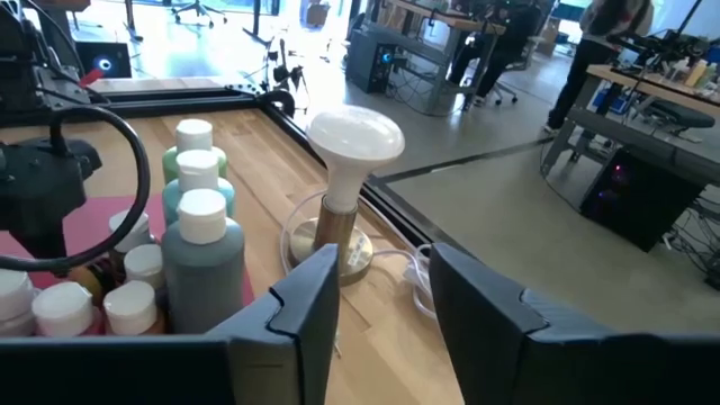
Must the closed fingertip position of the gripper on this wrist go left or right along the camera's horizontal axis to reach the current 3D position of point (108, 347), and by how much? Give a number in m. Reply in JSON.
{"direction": "left", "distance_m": 0.034}

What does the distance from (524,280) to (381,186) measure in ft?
3.14

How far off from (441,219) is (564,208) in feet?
3.34

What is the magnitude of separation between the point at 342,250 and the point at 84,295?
241 mm

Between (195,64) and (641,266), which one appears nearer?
(641,266)

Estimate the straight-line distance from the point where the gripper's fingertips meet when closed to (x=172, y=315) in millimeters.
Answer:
198

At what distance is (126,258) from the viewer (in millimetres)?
248

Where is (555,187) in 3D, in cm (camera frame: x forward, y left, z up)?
(273.6, -148.1, 9.4)

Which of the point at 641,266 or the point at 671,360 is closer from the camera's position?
the point at 671,360

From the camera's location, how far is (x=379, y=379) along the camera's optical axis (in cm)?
32.0

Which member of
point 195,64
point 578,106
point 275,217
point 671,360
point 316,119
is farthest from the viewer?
point 195,64

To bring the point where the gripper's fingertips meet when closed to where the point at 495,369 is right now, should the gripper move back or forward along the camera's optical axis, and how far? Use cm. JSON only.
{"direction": "back", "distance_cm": 4.1}

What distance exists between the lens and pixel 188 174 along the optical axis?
238mm

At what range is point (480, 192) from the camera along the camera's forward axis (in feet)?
8.06

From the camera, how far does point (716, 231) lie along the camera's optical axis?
2288mm

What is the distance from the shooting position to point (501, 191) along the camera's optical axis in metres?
2.53

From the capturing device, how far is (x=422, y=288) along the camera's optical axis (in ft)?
1.28

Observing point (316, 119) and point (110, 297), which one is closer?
point (110, 297)

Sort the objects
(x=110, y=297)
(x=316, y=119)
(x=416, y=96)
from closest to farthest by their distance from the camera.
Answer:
(x=110, y=297) < (x=316, y=119) < (x=416, y=96)

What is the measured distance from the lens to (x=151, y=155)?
53.0 centimetres

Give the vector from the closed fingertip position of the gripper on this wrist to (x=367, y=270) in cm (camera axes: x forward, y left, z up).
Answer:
(31.4, 0.0, -6.3)

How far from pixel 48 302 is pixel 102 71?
2307mm

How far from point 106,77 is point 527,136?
338.7 cm

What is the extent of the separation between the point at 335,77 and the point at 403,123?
3.747 ft

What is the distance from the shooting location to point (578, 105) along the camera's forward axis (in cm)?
260.9

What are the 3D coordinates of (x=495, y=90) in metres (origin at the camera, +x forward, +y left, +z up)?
(4.345, -1.638, 1.300)

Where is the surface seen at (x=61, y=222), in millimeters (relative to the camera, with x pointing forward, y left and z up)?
(275, 225, -17)
